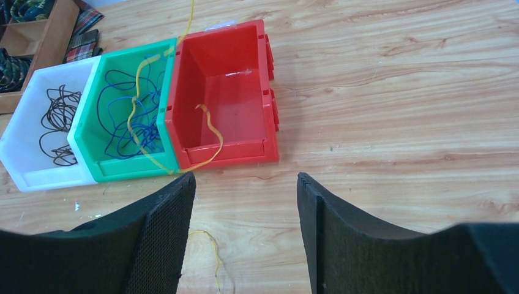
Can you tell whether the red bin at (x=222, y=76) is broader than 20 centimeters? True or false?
false

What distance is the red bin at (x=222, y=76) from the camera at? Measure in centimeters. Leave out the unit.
41.2

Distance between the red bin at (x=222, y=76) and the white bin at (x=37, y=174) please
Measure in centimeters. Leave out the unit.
29.1

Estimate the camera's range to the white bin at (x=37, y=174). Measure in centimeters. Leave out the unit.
35.1

